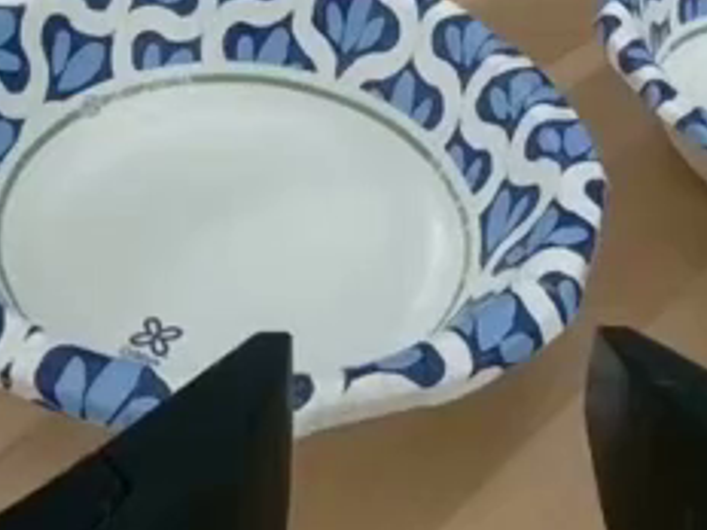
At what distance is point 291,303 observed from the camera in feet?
0.828

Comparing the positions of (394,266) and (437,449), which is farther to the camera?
(394,266)

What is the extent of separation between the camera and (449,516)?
0.217 m

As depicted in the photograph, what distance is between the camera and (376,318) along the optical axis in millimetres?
252

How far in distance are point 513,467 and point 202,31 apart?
16.0cm

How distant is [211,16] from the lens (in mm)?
297

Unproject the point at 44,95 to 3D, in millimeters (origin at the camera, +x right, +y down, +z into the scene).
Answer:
(-87, -48, 274)

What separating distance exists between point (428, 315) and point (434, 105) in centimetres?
6.9

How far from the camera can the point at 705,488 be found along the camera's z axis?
0.080m

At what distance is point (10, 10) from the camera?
0.874 ft

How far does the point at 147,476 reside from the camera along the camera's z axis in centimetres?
7.3

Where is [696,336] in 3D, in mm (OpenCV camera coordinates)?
(90, 19, 262)

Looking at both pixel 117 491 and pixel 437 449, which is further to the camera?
pixel 437 449

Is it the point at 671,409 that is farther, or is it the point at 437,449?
the point at 437,449

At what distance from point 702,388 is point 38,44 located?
229 millimetres

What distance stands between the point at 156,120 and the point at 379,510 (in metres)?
0.137

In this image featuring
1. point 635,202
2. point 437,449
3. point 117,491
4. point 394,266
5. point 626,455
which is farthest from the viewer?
point 635,202

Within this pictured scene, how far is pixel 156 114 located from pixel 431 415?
0.406 ft

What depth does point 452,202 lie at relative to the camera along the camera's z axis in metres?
0.275

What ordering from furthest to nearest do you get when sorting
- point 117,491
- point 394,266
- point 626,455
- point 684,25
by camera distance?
point 684,25
point 394,266
point 626,455
point 117,491

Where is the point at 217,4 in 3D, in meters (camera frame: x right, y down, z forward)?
(-0.041, -0.080, 0.297)

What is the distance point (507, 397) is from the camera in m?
0.241

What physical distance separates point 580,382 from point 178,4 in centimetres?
16.0
